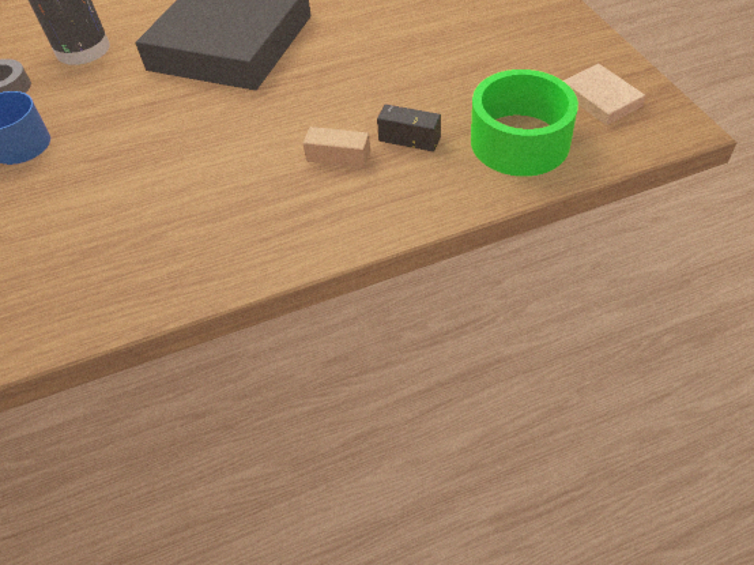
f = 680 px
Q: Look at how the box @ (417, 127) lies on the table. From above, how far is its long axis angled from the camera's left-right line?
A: 19°.
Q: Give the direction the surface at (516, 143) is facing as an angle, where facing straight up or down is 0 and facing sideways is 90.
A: 90°.
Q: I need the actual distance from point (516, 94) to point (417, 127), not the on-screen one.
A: 10cm.
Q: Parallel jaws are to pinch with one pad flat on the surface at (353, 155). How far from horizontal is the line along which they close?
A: 1°.
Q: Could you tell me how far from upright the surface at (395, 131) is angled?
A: 0°.
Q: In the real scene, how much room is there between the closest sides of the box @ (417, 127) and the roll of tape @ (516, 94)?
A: 3cm.
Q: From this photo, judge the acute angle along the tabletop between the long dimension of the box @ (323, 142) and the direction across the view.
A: 12°.
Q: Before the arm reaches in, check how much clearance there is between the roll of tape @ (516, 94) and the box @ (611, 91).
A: 3cm.
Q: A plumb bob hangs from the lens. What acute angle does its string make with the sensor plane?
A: 53°.
